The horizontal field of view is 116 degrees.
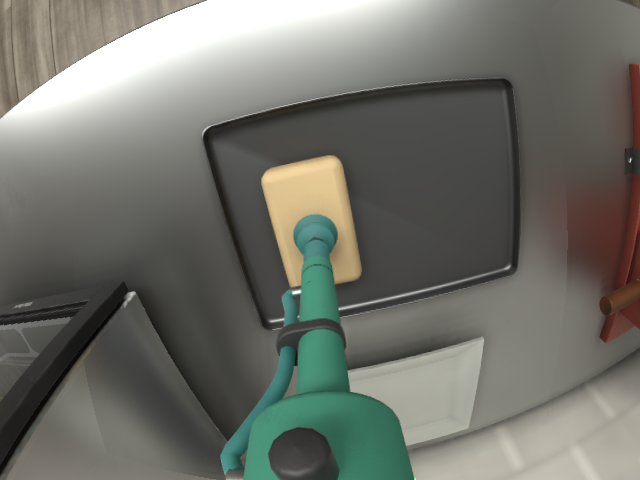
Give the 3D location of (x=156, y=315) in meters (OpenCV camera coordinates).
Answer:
(-0.172, 0.079, 0.295)

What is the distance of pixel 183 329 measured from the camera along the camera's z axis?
302 mm

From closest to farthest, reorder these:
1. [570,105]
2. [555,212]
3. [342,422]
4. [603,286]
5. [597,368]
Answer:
[342,422], [570,105], [555,212], [603,286], [597,368]

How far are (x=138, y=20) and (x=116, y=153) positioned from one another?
1.14 metres

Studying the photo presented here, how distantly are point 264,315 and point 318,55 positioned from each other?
0.766ft

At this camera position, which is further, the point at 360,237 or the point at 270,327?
the point at 270,327

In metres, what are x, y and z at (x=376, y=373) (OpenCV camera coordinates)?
(0.060, 0.142, 0.311)

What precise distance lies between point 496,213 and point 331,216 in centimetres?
16.1

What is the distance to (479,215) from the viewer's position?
0.863ft

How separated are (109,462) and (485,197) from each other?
38.2cm

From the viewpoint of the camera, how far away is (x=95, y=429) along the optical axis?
158 millimetres

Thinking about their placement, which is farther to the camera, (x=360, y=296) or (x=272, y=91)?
(x=360, y=296)

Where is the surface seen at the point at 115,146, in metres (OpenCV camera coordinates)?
(-0.181, -0.083, 0.230)

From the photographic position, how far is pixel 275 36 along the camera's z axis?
20.6cm

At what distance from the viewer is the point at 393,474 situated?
0.05 metres

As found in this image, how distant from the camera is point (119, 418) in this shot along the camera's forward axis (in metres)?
0.19

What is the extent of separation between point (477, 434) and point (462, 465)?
6.2 centimetres

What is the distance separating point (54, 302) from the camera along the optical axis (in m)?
0.24

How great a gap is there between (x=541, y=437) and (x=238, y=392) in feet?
1.52

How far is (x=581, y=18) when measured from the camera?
187mm

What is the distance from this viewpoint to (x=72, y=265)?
0.27 metres

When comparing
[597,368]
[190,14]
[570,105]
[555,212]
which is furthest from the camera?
[597,368]

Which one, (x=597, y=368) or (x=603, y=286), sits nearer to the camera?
(x=603, y=286)
